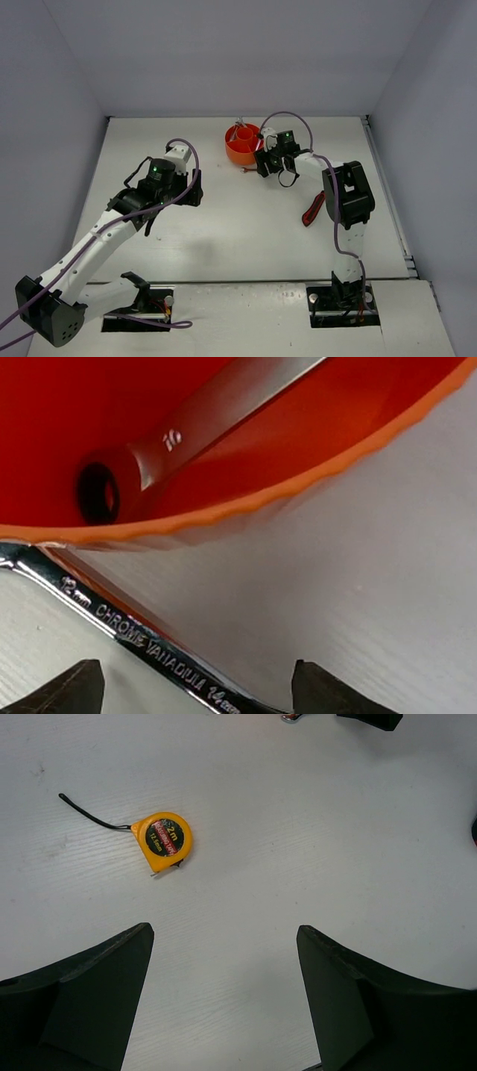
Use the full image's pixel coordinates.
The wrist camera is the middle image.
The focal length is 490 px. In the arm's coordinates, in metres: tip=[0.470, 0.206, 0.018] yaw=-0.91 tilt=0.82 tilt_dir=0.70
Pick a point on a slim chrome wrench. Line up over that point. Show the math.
Slim chrome wrench: pixel (155, 649)
Going straight down, the gripper lands at: (195, 669)
Error right in the image ≈ -0.012 m
Error up in the image ≈ 0.007 m
Image right, in the arm's axes = (cos(yaw), sin(yaw)) = (cos(-0.91), sin(-0.91)) = (0.614, -0.790)
Image up, in the arm's axes = (-sin(yaw), cos(yaw)) = (0.790, 0.614)
Move = error right · image right + error up · image up = -0.012 · (0.614, -0.790) + 0.007 · (0.790, 0.614) = (-0.002, 0.014) m
New position = tip + move = (0.470, 0.206) + (-0.002, 0.014) = (0.468, 0.220) m
Distance to move = √((-0.002)² + 0.014²) = 0.014 m
Lined up before the move (within 0.02 m)? 0.014 < 0.02, so yes
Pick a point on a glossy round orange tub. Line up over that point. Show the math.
Glossy round orange tub: pixel (13, 419)
Going straight down, the gripper lands at: (195, 669)
Error right in the image ≈ -0.028 m
Error up in the image ≈ 0.056 m
Image right, in the arm's axes = (cos(yaw), sin(yaw)) = (cos(-0.91), sin(-0.91)) = (0.614, -0.790)
Image up, in the arm's axes = (-sin(yaw), cos(yaw)) = (0.790, 0.614)
Move = error right · image right + error up · image up = -0.028 · (0.614, -0.790) + 0.056 · (0.790, 0.614) = (0.027, 0.057) m
New position = tip + move = (0.470, 0.206) + (0.027, 0.057) = (0.497, 0.263) m
Distance to move = √(0.027² + 0.057²) = 0.063 m
Lined up before the move (within 0.02 m)? 0.063 ≥ 0.02, so no
